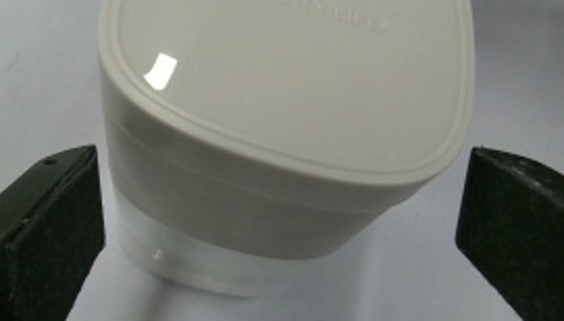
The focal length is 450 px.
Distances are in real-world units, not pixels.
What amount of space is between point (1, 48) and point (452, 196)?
0.22 meters

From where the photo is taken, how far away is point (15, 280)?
0.207 ft

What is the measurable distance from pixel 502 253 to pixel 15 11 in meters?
0.22

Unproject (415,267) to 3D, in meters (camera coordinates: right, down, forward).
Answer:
(0.056, 0.046, 0.198)

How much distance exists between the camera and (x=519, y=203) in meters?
0.09

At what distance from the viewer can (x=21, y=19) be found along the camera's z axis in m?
0.20

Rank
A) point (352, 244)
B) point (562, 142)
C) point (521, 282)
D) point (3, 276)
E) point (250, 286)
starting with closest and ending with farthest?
point (3, 276) < point (521, 282) < point (250, 286) < point (352, 244) < point (562, 142)

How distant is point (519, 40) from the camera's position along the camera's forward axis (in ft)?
0.93

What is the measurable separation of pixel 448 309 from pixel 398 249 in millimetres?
31

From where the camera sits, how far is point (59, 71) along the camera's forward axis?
0.642 feet

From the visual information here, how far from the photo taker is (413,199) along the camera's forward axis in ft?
0.70

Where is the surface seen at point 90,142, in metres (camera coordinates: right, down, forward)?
(-0.082, -0.008, 0.185)

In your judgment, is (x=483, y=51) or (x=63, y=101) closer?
(x=63, y=101)

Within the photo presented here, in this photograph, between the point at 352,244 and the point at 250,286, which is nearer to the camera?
the point at 250,286

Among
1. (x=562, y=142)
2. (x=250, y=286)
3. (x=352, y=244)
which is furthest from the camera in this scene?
(x=562, y=142)

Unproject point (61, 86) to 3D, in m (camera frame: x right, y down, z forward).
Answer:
(-0.099, -0.033, 0.193)

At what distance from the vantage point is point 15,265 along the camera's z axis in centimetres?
6.3

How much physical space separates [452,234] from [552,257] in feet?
0.44

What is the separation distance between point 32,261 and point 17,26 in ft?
0.58

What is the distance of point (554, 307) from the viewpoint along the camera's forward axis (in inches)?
3.17

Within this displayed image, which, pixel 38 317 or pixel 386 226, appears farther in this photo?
pixel 386 226

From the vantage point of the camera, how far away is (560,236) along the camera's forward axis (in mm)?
78
